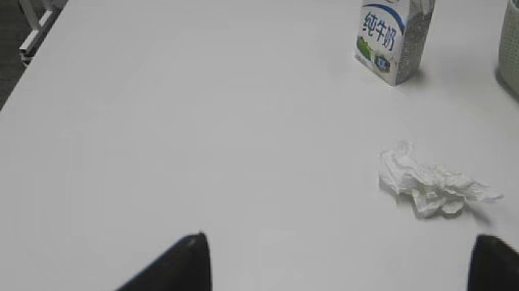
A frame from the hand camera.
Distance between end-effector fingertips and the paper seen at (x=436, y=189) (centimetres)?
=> approx 28.3 cm
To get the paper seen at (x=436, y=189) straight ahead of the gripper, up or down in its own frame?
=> down
